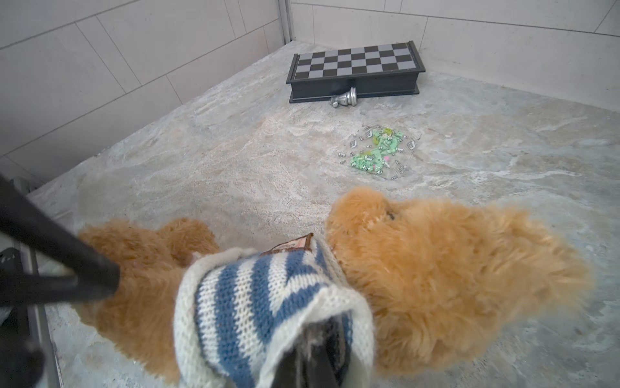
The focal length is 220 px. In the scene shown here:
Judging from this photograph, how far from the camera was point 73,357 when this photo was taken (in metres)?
0.23

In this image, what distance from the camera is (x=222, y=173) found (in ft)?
1.18

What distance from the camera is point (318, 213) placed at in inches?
11.29

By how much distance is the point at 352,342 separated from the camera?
7.5cm

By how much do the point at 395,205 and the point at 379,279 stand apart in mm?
49

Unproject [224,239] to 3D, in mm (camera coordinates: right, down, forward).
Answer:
(-96, 38, 284)

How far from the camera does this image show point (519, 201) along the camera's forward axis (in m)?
0.26

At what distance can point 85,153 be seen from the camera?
0.48 metres

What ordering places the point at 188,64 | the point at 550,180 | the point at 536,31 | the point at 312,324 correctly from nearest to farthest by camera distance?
1. the point at 312,324
2. the point at 550,180
3. the point at 536,31
4. the point at 188,64

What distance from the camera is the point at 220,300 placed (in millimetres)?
84

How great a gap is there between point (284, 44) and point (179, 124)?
1.475ft

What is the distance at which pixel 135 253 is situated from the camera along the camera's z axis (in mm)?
124

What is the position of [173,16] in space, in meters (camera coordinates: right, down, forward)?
(-0.278, -0.404, 0.489)

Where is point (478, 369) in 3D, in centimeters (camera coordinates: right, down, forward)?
(14.9, 12.3, 17.9)

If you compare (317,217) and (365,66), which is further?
(365,66)

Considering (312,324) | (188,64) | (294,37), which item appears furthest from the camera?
(294,37)

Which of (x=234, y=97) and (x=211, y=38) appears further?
(x=211, y=38)

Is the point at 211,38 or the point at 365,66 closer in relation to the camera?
the point at 365,66

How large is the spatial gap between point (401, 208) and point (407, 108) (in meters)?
0.33

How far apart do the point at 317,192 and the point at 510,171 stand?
0.823ft

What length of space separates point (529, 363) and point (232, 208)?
0.33m

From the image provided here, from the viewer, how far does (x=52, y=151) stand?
17.64 inches

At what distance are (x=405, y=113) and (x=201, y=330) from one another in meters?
0.42
